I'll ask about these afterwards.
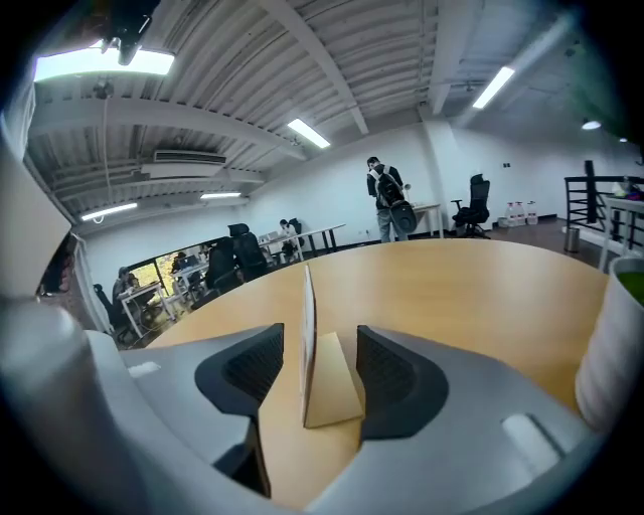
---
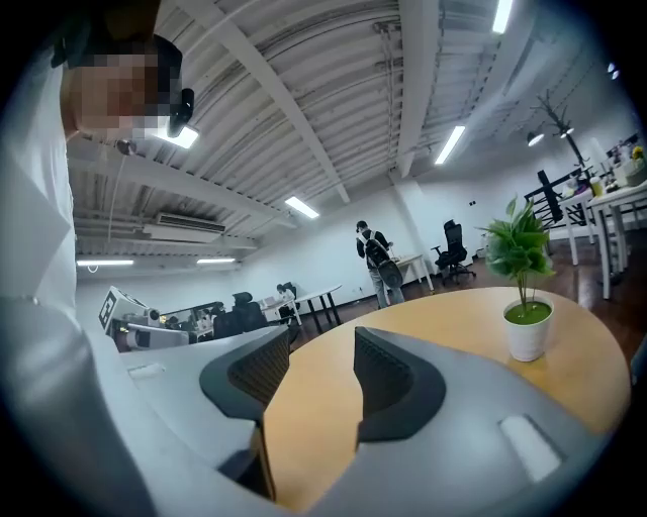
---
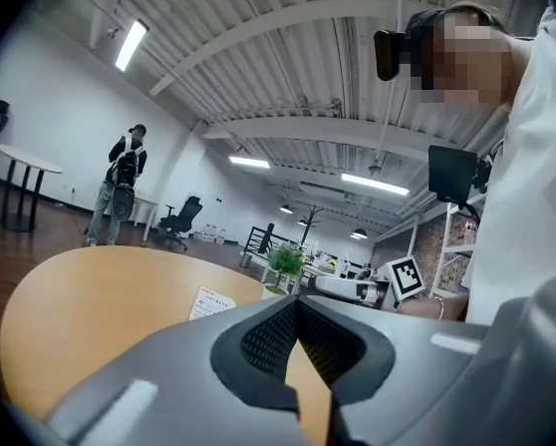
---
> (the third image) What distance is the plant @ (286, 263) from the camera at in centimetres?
58.2 cm
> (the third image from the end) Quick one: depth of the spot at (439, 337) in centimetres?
14.8 cm
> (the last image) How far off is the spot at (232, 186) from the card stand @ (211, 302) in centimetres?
528.5 cm
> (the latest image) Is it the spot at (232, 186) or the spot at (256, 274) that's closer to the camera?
the spot at (256, 274)
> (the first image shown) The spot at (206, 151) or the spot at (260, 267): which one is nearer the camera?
the spot at (260, 267)
